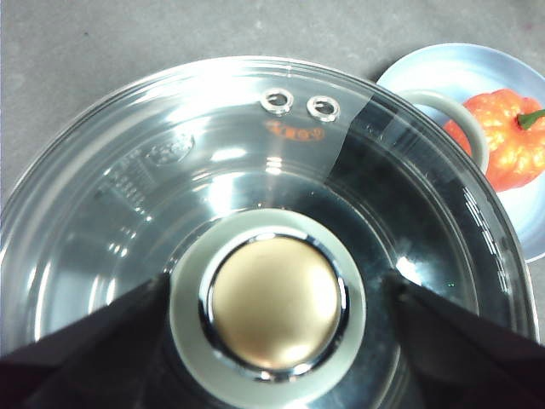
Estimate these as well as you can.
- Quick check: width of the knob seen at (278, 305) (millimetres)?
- Something like 39 mm.
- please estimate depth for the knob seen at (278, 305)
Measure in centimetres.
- Looks like 11.6 cm.
